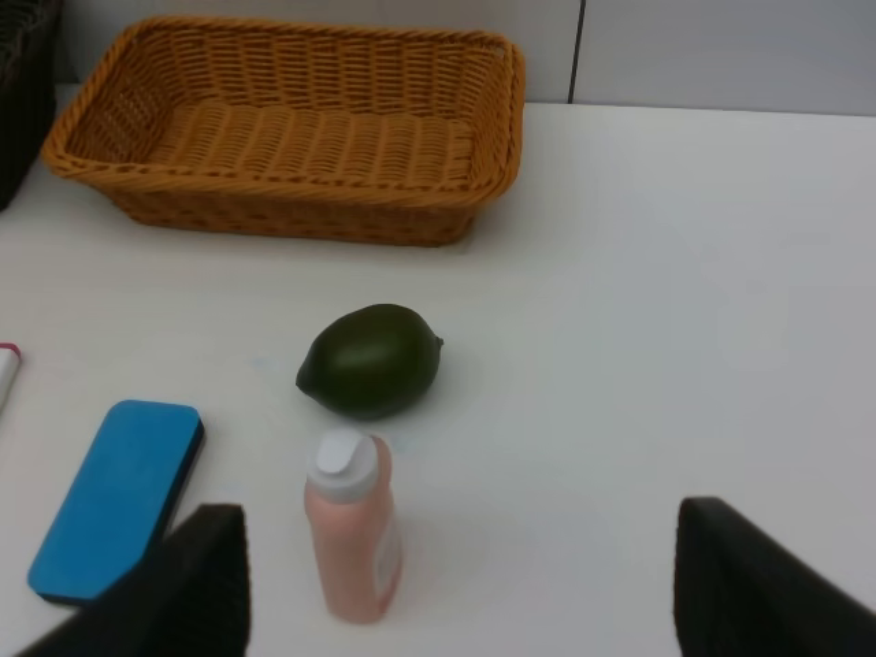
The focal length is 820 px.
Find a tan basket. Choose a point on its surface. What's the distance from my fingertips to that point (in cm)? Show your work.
Where the fingertips would meet: pixel (467, 545), depth ≈ 12.0 cm
Tan basket: pixel (275, 205), depth ≈ 49.8 cm
Forward = object depth − fingertip depth = 49.8 − 12.0 = 37.8 cm
Right of the fingertips ≈ -10.1 cm
Down from the fingertips ≈ -10.8 cm
Distance = √(forward² + right² + down²) = √(37.8² + (-10.1)² + (-10.8)²) = 40.6 cm
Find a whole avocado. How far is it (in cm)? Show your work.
Pixel: (371, 359)
Edge pixels: (343, 415), (403, 306)
Size in pixels = √((403 − 343)² + (415 − 306)²) = 124 px
True size ≈ 6.7 cm
Distance = focal length × true size / size in pixels = 820 × 6.7 / 124 = 44.3 cm
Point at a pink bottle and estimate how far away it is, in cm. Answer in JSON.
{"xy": [353, 526], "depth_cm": 31.1}
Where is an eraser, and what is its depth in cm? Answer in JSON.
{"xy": [117, 497], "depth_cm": 39.8}
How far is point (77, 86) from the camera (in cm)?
66.1
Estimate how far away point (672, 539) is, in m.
0.403
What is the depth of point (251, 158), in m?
0.589
